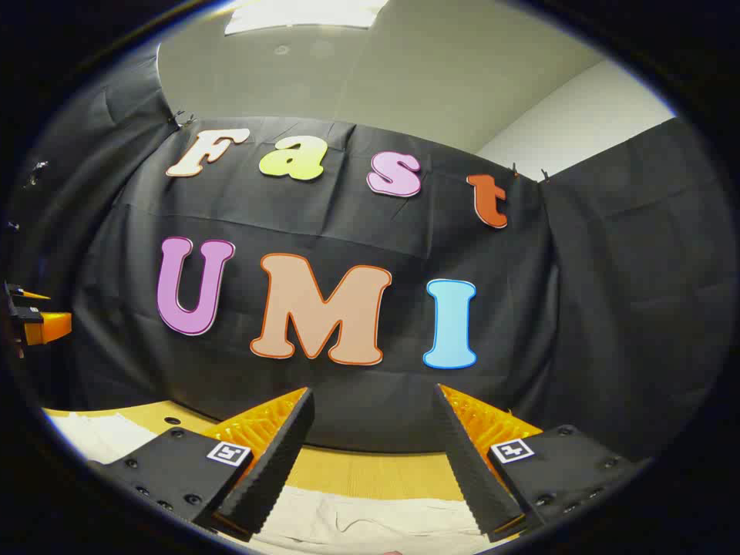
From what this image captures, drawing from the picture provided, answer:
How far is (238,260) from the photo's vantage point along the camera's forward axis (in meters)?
0.623

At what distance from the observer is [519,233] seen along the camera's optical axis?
2.910ft

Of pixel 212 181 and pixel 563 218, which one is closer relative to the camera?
pixel 212 181

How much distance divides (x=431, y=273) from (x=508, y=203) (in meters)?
0.578

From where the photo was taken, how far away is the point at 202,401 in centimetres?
52.7

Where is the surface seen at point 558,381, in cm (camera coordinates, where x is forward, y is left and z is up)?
(68.4, -75.1, -46.6)

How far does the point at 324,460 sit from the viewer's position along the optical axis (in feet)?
1.716

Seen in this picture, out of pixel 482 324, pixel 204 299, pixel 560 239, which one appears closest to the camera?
pixel 204 299

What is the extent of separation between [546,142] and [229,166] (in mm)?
2000

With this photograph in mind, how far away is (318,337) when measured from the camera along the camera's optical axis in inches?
24.88

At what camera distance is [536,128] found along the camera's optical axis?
4.260 feet

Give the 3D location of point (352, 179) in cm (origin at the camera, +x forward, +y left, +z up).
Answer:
(76.6, 5.9, 37.4)

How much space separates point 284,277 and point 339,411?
460 millimetres

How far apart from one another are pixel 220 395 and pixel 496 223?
45.69 inches

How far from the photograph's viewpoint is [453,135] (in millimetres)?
1954

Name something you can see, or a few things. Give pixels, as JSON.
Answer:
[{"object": "trousers", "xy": [371, 520]}, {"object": "cloth", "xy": [102, 435]}]

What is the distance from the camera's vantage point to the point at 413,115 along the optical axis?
1720mm

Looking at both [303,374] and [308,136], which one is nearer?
[303,374]
